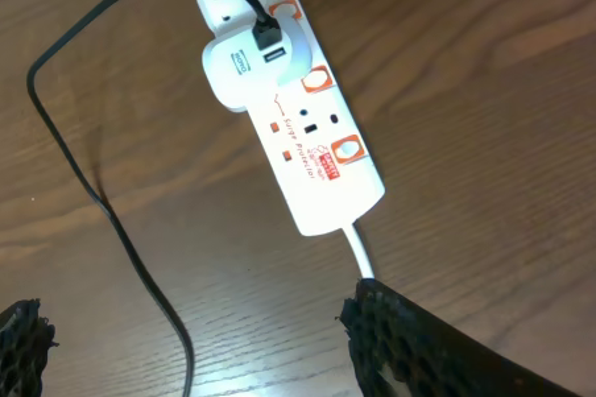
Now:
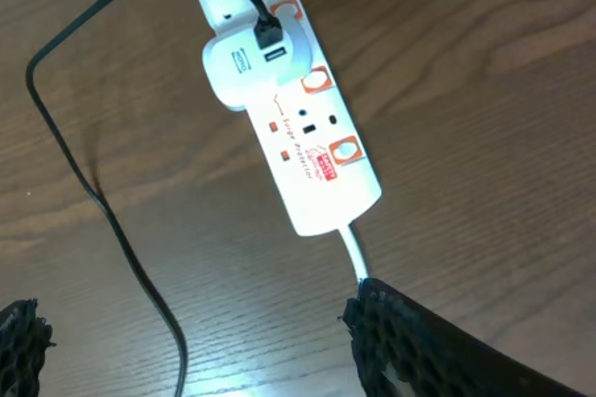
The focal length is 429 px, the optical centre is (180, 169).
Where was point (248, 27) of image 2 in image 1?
[247, 28]
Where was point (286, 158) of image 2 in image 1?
[288, 158]
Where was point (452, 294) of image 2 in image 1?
[459, 291]
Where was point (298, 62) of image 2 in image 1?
[298, 62]
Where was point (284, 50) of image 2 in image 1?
[283, 51]
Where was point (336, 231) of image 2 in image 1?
[340, 230]
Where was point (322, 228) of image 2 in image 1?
[326, 228]
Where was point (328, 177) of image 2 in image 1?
[331, 176]
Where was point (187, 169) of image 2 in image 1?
[190, 171]
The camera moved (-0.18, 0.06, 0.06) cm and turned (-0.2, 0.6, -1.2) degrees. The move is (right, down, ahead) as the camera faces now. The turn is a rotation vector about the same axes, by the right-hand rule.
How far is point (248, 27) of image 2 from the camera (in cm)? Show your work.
In image 1: (247, 28)
Lens distortion: small
Without the rotation = (247, 28) rotated by (0.2, -0.6, 1.2) degrees = (245, 28)
Shift in x = 245 - 248 = -3 px, too small to triangulate
Depth ~ 28.3 cm
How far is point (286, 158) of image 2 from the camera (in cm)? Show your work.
In image 1: (288, 158)
Lens distortion: small
Without the rotation = (288, 158) rotated by (0.2, -0.6, 1.2) degrees = (283, 159)
Shift in x = 283 - 286 = -3 px, too small to triangulate
Depth ~ 30.5 cm
